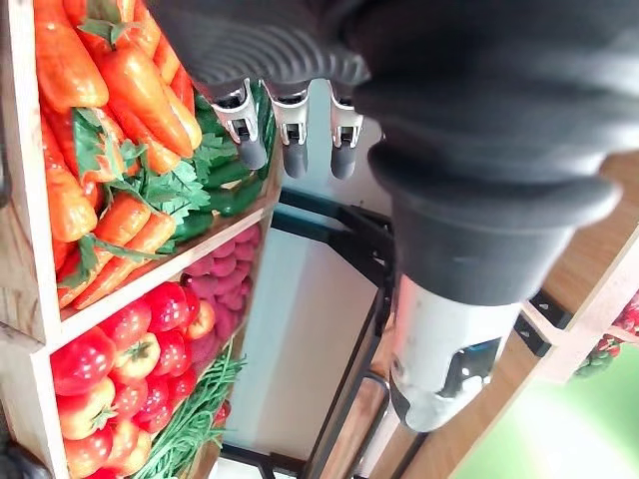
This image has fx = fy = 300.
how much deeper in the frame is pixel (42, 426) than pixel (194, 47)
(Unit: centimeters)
21.2 cm
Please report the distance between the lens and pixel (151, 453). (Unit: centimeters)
52.8 cm
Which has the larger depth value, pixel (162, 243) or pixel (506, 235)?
pixel (162, 243)
